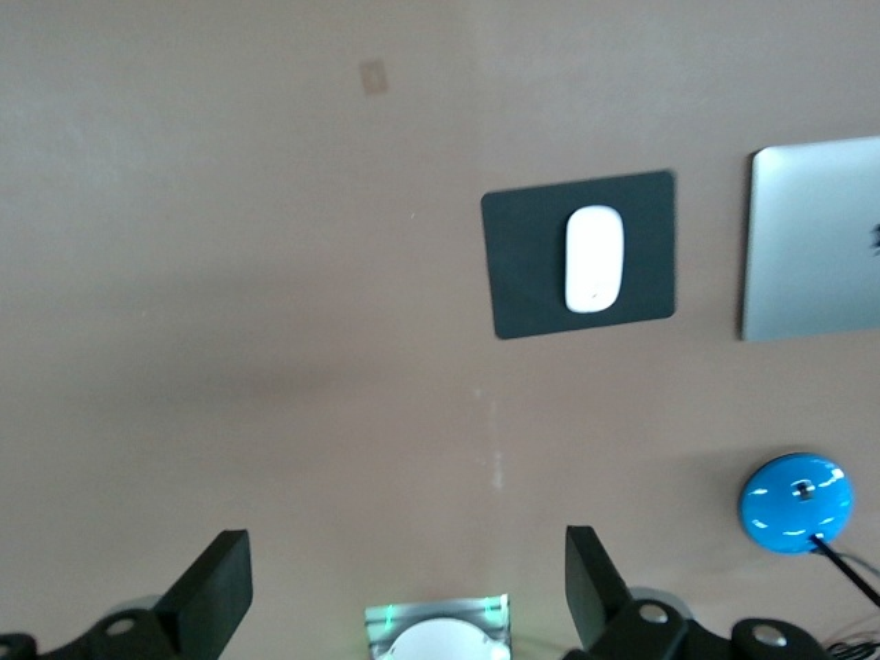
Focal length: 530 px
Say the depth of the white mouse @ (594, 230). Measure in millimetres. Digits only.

559

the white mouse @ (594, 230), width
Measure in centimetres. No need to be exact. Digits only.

6

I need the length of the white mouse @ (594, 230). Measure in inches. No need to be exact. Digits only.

5

